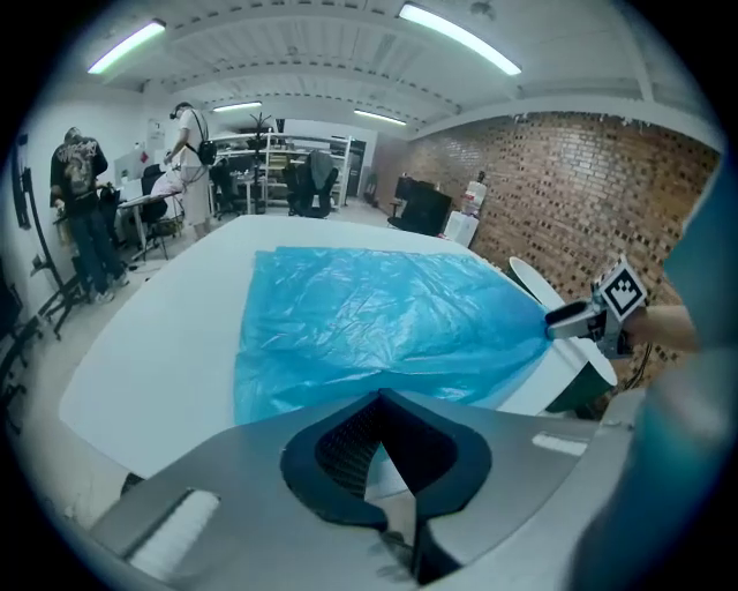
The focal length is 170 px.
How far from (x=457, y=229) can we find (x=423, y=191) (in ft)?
3.07

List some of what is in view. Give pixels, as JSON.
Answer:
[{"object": "bag", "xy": [370, 311]}]

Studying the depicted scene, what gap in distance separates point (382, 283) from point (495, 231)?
7.534 feet

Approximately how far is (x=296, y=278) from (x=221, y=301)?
0.10 metres

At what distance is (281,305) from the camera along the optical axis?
17.6cm

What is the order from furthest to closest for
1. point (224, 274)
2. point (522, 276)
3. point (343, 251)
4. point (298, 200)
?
point (298, 200)
point (522, 276)
point (343, 251)
point (224, 274)

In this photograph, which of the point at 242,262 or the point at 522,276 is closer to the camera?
the point at 242,262

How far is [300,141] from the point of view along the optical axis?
316.7cm

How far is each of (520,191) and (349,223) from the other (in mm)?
2131

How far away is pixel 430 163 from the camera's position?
297.6 cm

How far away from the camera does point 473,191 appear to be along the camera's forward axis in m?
1.76

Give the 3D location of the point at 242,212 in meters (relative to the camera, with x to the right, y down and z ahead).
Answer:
(-2.674, -1.752, 2.910)

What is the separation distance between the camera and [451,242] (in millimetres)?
630

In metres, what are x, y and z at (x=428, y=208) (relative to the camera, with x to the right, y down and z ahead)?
(0.850, -1.336, 2.371)

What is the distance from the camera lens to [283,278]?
20.5cm

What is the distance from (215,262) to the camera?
218 millimetres

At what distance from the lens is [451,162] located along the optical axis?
7.911 ft

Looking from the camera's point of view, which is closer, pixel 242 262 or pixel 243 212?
pixel 242 262
